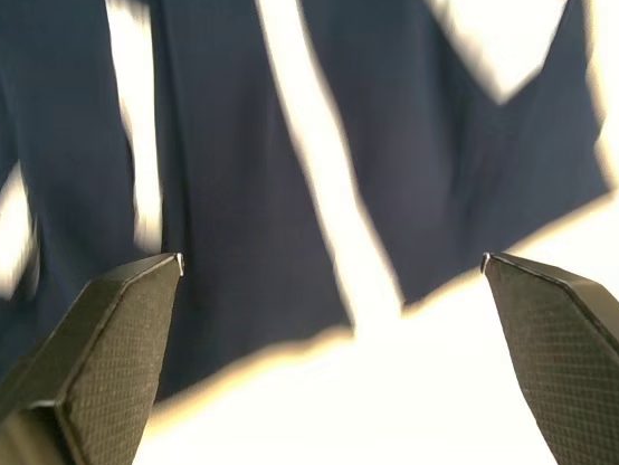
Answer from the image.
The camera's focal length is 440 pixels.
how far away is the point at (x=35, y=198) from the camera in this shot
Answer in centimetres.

17.3 centimetres

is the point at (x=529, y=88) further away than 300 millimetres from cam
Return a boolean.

False

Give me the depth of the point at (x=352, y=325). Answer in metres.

0.206 metres

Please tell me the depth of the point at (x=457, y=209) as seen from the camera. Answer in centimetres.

21.4 centimetres

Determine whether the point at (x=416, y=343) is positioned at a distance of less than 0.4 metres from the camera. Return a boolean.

True

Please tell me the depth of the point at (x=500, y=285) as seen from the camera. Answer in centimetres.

9.9 centimetres

